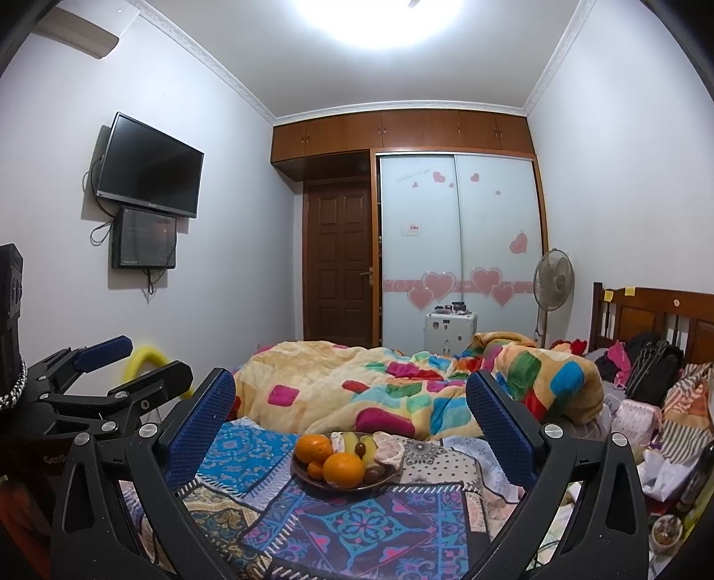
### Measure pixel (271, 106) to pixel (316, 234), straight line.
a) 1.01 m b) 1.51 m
b

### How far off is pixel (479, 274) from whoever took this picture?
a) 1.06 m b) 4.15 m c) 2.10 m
c

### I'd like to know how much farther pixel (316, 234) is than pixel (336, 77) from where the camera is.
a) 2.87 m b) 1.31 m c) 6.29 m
b

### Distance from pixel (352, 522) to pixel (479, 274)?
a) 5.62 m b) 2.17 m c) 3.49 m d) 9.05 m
b

